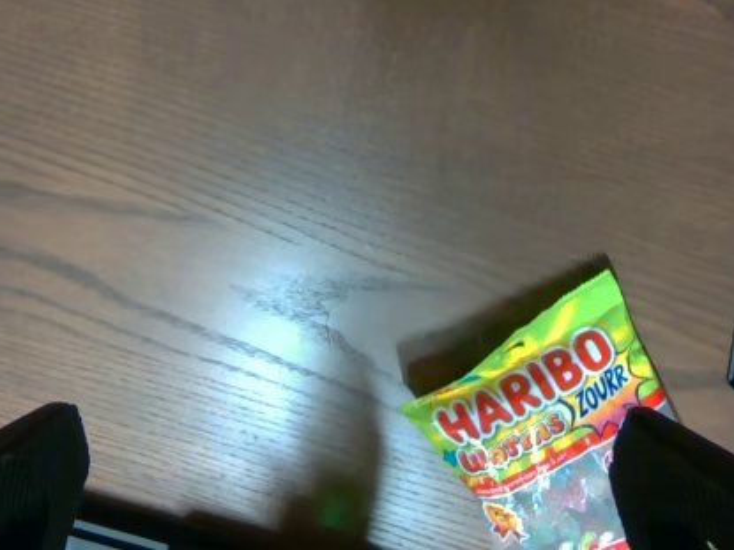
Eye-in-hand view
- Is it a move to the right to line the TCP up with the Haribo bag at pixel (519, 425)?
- yes
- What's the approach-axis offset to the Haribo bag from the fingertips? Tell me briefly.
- I'd say 173 mm.
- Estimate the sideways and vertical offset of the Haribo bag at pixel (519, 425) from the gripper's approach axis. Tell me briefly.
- Move the gripper 100 mm right and 169 mm down.
